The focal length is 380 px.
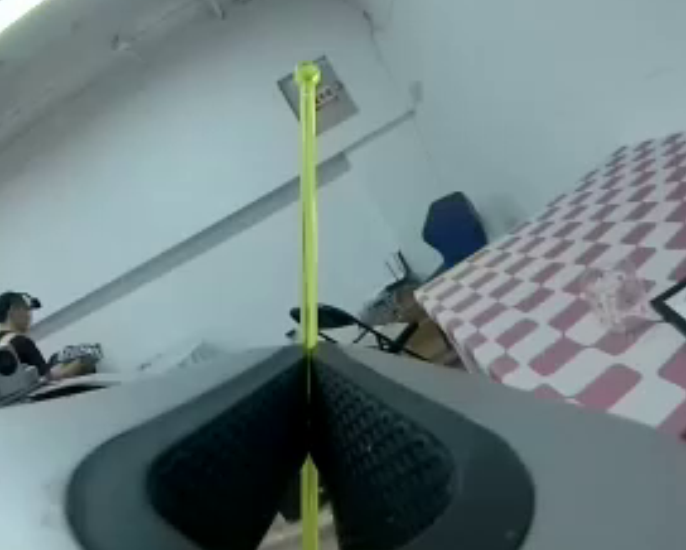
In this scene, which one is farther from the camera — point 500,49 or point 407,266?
point 407,266

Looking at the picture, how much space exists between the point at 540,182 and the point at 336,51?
1.897 metres

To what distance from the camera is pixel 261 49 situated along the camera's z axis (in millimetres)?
2683

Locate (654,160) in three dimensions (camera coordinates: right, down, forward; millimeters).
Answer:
(980, -288, 985)

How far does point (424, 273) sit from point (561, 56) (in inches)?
81.25

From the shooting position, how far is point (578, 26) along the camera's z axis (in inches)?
41.57

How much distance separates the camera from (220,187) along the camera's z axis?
2897 millimetres

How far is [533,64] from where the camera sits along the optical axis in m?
1.428

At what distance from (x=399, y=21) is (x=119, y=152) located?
99.13 inches

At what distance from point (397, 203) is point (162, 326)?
2.239m

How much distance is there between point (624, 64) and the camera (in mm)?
1006

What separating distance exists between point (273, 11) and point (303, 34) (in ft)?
1.140

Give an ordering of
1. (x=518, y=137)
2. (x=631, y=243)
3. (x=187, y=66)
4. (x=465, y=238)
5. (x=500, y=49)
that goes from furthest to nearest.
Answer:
(x=187, y=66) > (x=465, y=238) > (x=518, y=137) > (x=500, y=49) > (x=631, y=243)

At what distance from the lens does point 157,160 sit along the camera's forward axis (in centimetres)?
282.0

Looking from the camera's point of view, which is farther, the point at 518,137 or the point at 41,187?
the point at 41,187

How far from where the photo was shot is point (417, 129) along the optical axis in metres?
2.903

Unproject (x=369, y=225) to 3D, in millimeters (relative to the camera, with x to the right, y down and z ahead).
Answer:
(218, -392, 3108)

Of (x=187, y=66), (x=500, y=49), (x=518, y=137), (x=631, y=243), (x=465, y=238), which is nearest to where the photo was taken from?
(x=631, y=243)

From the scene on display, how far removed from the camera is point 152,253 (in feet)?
9.745

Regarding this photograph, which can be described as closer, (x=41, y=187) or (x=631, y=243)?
(x=631, y=243)

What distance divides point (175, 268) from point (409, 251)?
1946mm

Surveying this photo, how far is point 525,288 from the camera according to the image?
2.931ft

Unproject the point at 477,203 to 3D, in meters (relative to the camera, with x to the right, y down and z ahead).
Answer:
(1.146, -0.565, 3.122)
